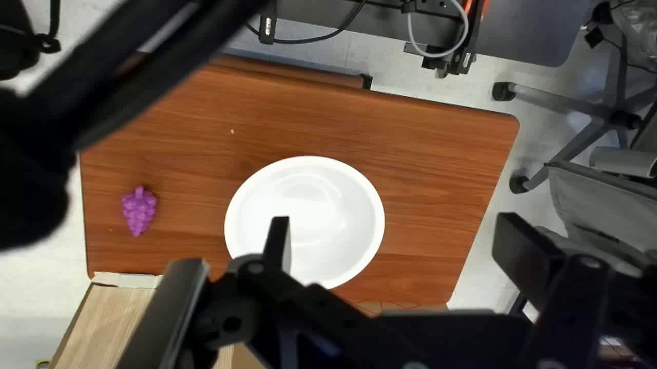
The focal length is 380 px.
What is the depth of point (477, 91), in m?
1.278
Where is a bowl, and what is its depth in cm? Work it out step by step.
Pixel: (309, 188)
Endpoints: (236, 191), (380, 244)
Size in pixels = sqrt((380 - 236)**2 + (244 - 191)**2) = 153 px
Real size ~ 19.7 cm
Distance from the camera = focal length * real size / size in pixels = 380 * 19.7 / 153 = 48.9 cm
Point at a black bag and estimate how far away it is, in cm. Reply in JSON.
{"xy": [23, 45], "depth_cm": 97.0}
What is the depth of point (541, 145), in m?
1.398
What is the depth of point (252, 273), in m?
0.110
